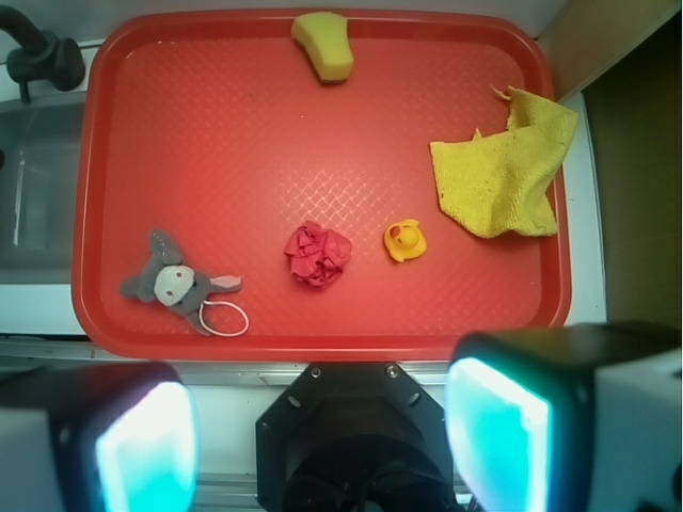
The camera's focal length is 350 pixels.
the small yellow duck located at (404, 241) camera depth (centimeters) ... 29
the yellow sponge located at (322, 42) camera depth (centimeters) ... 30
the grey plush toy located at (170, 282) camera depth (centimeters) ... 28
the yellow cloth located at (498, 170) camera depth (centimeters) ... 30
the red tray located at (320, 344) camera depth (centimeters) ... 29
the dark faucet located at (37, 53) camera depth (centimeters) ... 28
